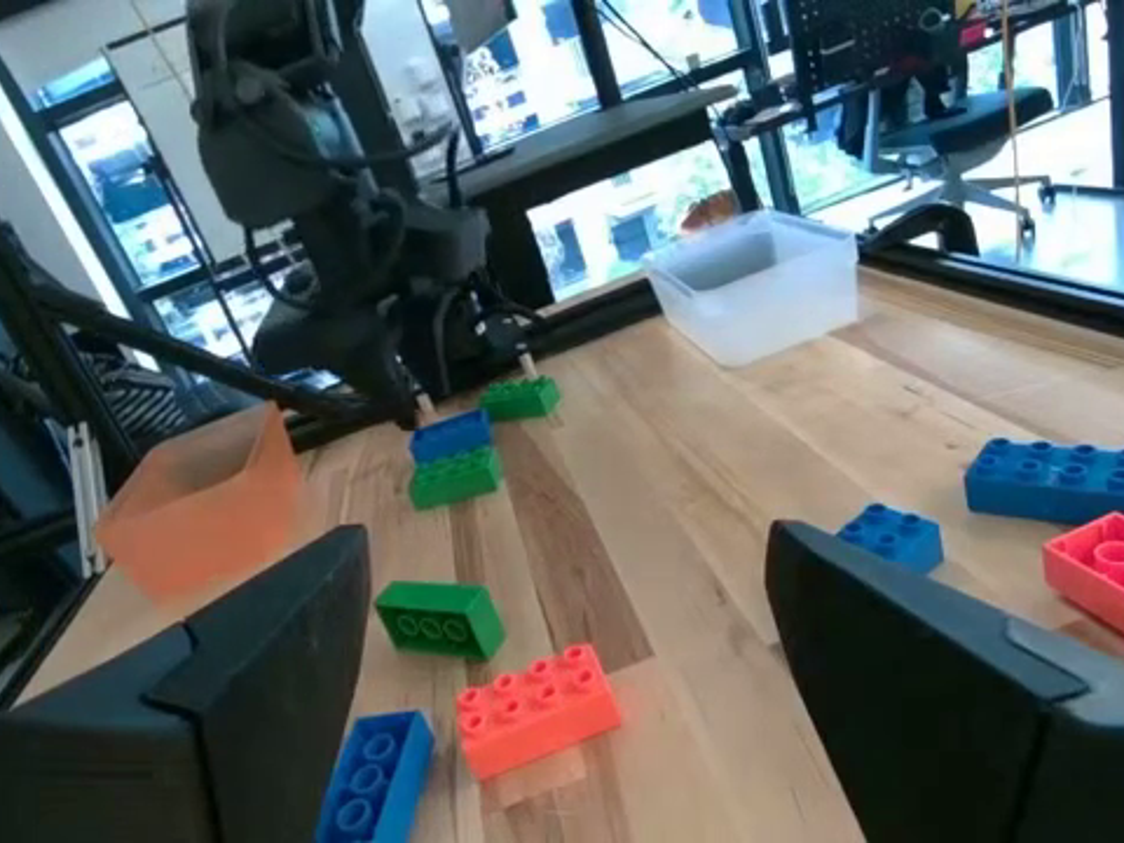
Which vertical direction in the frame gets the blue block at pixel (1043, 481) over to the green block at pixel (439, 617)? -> down
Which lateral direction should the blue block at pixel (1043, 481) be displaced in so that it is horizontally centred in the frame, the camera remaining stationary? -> left
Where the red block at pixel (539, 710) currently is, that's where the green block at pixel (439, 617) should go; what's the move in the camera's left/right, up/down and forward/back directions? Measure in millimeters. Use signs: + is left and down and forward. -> -47, 20, -72
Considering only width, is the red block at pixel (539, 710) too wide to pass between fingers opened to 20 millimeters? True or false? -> True
